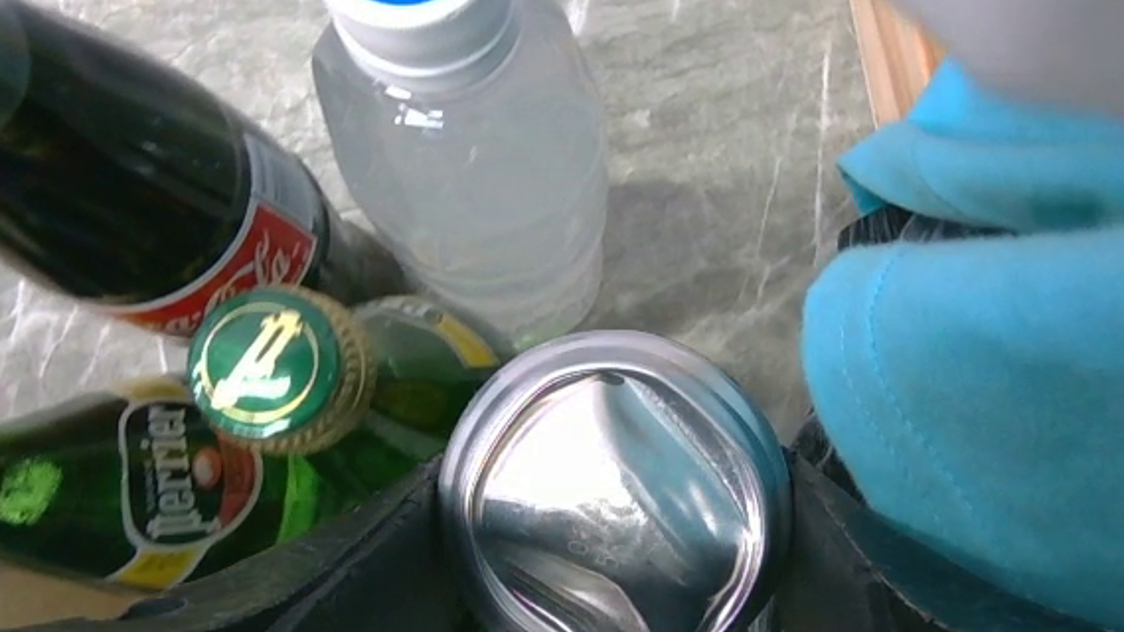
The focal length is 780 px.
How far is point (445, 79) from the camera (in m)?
0.129
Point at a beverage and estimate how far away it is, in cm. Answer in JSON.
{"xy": [151, 204], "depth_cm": 14.9}
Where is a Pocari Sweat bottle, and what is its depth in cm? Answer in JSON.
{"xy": [455, 81], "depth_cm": 13.1}
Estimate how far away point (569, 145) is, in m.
0.162
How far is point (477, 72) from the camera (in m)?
0.131
